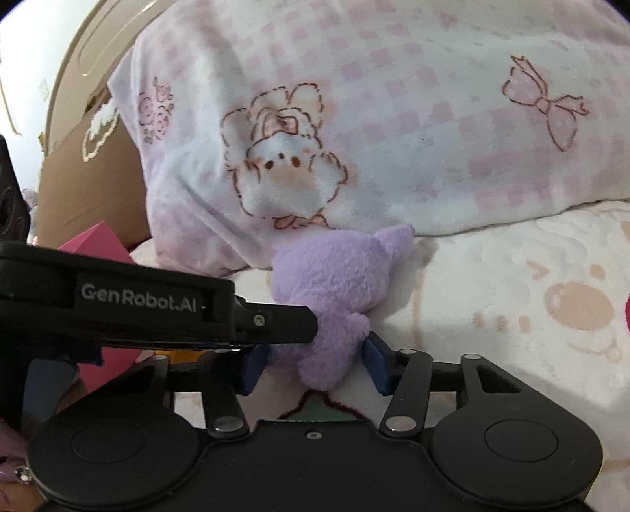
Question: Which lies at a shorter distance from the camera: the cardboard box at <87, 189> or the spot at pixel <247, 288>?
Answer: The spot at pixel <247, 288>

Question: Tell me the distance between the camera and the spot at pixel <243, 381>. In centimetres, please. No need to be exact. Don't use digits.
Answer: Nine centimetres

Question: At what distance from the camera does the spot at pixel <126, 162> appear, in centimetres? No need to be exact. Don't use digits.
Answer: Thirty-five centimetres

Question: Work out how far the spot at pixel <343, 305> is from the camera's viewpoint. In centimetres, please. No need to be exact. Don't use digits.
Answer: Fifteen centimetres

Question: What depth does the camera see the spot at pixel <292, 58> at, in centimetres? No need to be exact. Don't use digits.
Answer: Twenty centimetres

Question: depth of the spot at pixel <477, 98>
In centimetres, please. No need to be exact. Don't use digits.
Answer: Fifteen centimetres

Question: Measure the cardboard box at <87, 189> to the spot at pixel <243, 381>, straight line. In centimetres, please. No need to be exact. Don't use digits.
Answer: Fifty-three centimetres

Question: Give an estimate of the distance between the spot at pixel <477, 98> and the spot at pixel <343, 305>. In centimetres, please. No need to be exact. Don't use digits.
Answer: Seventeen centimetres

